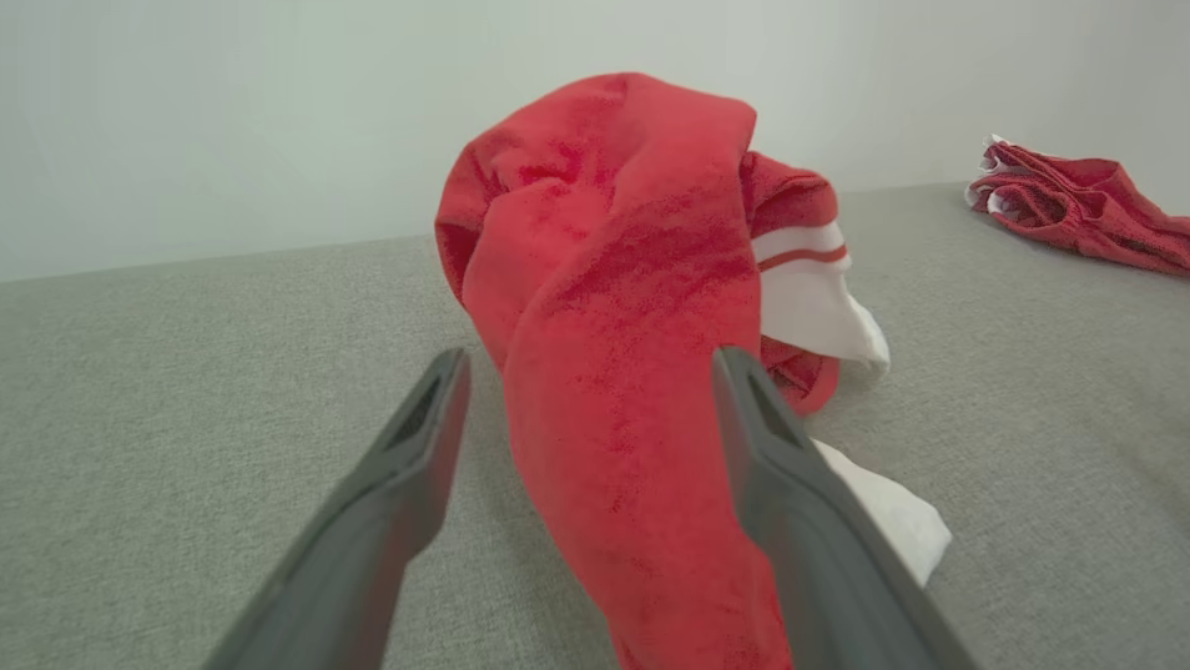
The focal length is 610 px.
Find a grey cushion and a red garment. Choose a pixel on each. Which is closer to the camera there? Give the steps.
Grey cushion: at (76, 438), depth ~ 21.6 cm
Red garment: at (1068, 201), depth ~ 38.8 cm
Depths: 21.6 < 38.8
Closer to the camera: grey cushion
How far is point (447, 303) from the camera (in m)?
0.303
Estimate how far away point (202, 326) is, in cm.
28.1
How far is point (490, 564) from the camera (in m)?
0.182
